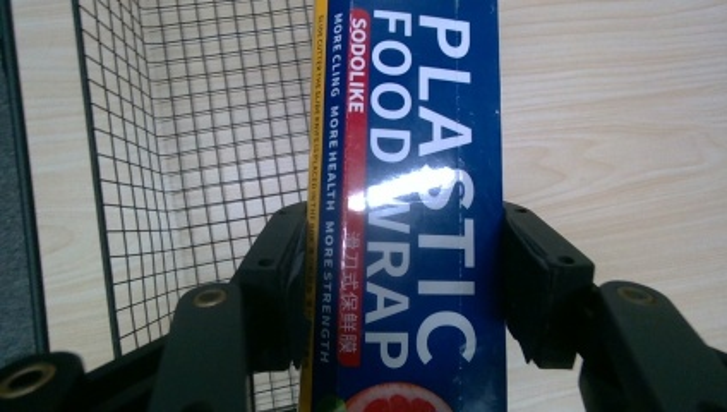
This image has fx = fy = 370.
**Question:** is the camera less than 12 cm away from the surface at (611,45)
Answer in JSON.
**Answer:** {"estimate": false}

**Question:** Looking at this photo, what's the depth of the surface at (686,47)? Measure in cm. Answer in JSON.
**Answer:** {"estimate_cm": 29.1}

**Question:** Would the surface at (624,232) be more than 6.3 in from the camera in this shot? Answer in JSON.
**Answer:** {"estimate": true}

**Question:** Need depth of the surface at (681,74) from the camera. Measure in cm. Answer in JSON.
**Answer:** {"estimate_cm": 28.9}

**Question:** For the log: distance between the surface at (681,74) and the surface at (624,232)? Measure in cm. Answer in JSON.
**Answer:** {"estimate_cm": 13.4}

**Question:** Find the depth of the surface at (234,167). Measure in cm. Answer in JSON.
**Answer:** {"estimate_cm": 25.7}

